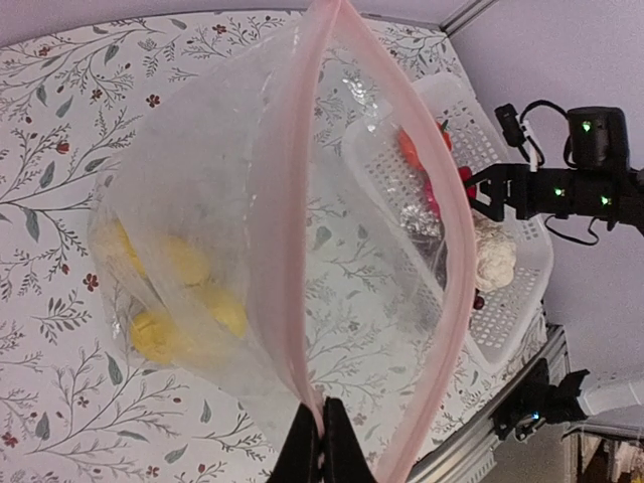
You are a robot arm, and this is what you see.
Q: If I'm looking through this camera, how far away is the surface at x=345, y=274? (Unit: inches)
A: around 15.4 inches
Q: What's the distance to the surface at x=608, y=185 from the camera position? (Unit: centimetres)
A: around 28.1 centimetres
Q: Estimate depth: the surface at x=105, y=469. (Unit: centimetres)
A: around 25.3 centimetres
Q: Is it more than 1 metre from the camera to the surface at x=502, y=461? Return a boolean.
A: false
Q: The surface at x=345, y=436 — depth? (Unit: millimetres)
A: around 71 millimetres
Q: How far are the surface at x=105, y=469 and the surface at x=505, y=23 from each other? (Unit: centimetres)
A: around 96.3 centimetres
